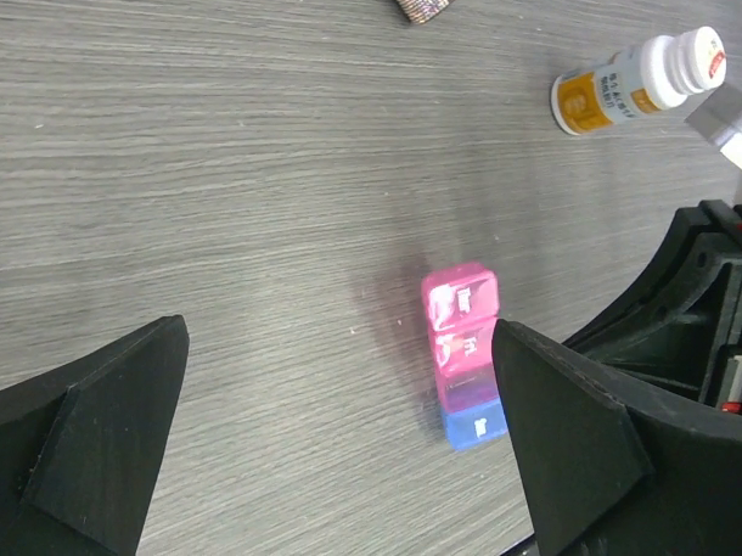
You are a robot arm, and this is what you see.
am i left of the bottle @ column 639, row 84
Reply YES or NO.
YES
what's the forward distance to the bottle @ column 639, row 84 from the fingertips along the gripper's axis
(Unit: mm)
242
